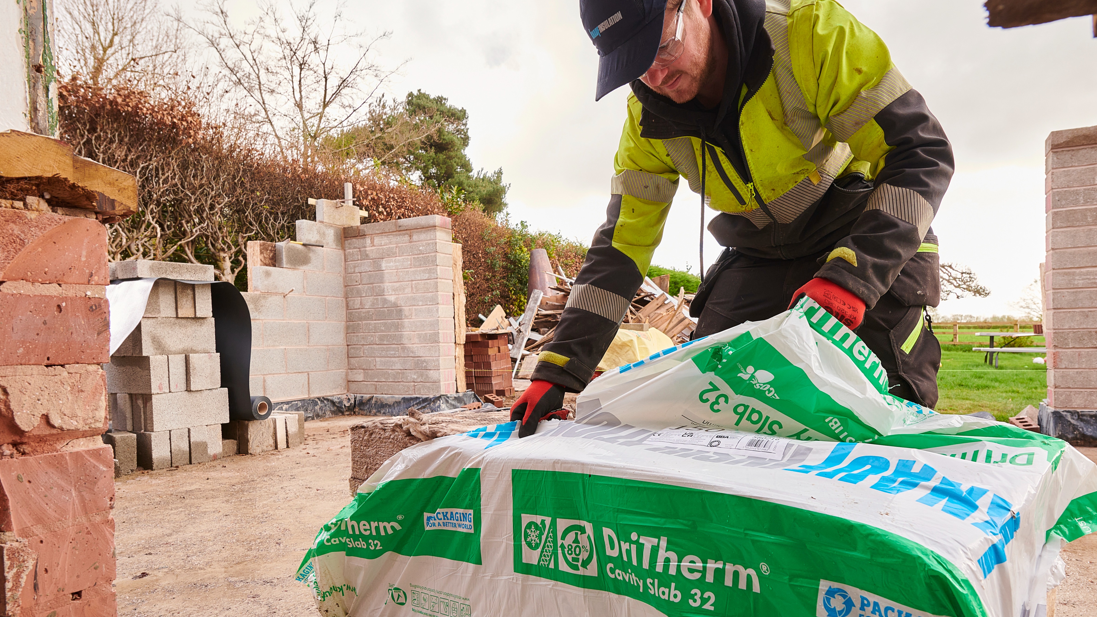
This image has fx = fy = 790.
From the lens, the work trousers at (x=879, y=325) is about 128 cm away.
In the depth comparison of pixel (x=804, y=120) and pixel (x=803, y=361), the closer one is pixel (x=803, y=361).
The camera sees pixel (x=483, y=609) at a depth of 108 cm.
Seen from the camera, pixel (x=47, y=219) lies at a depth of 91 cm.
